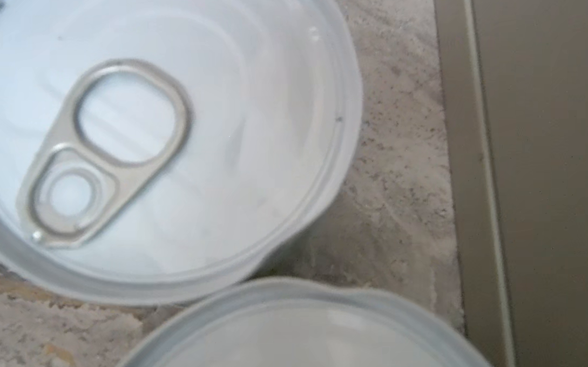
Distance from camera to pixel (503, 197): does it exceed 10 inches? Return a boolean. false
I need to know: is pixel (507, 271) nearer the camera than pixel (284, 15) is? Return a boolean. false
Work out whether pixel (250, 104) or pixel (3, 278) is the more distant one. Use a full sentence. Of pixel (250, 104) and pixel (3, 278), the one farther from the camera is pixel (3, 278).
